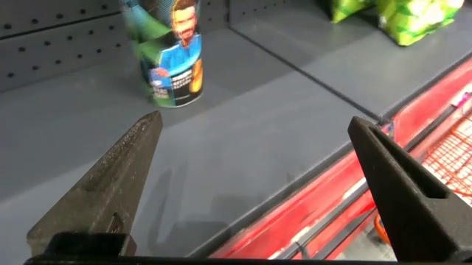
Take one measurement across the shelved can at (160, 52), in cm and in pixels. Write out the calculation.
True size ≈ 6.4 cm
Opposite edges: (136, 54), (201, 49)
Apparent size = √((201 - 136)² + (54 - 49)²) = 65 px
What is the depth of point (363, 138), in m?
0.111
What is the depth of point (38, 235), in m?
0.064
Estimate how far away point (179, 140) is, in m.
0.231
